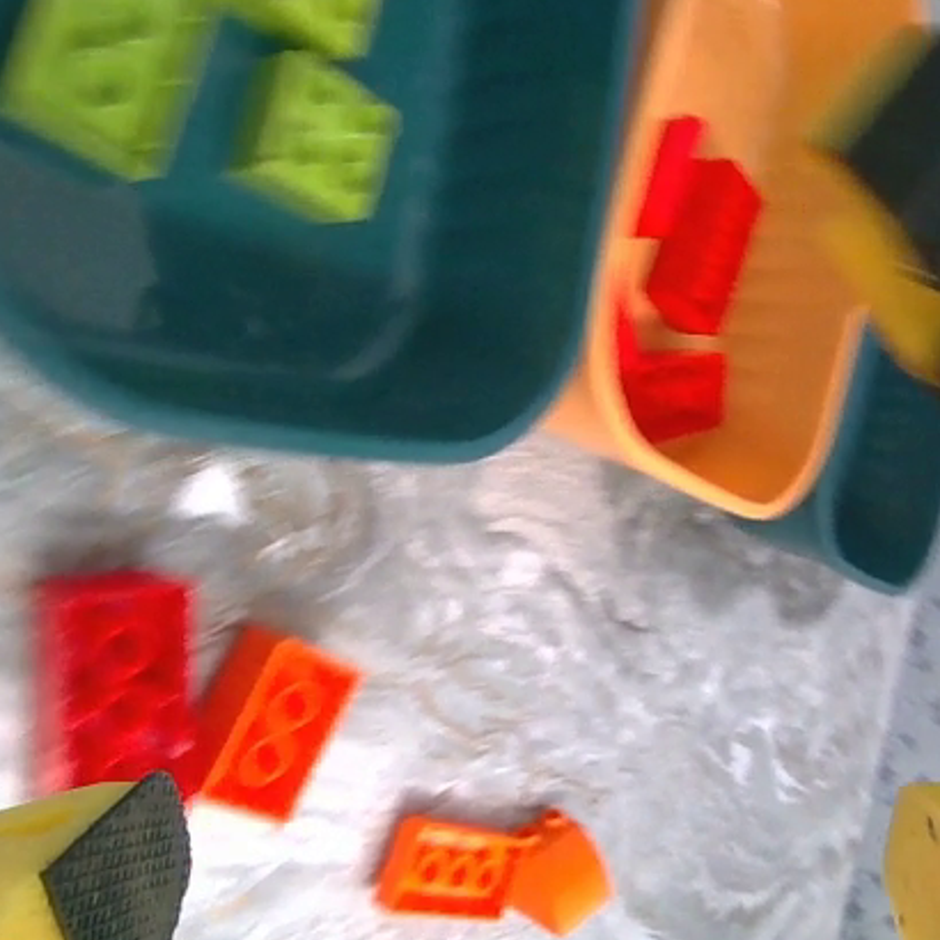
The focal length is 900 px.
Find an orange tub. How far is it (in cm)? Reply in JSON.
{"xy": [766, 28], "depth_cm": 39.4}
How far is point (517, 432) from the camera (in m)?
0.234
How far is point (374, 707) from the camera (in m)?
0.301
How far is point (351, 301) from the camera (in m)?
0.264
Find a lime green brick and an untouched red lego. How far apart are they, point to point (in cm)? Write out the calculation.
Lime green brick: pixel (317, 147), depth ≈ 22.8 cm
Untouched red lego: pixel (115, 716), depth ≈ 21.6 cm
Offset across the image ≈ 14.9 cm
Depth offset = 22.8 - 21.6 = 1.2 cm
Total distance = √(offset across the image² + depth offset²) = √(14.9² + 1.2²) = 14.9 cm
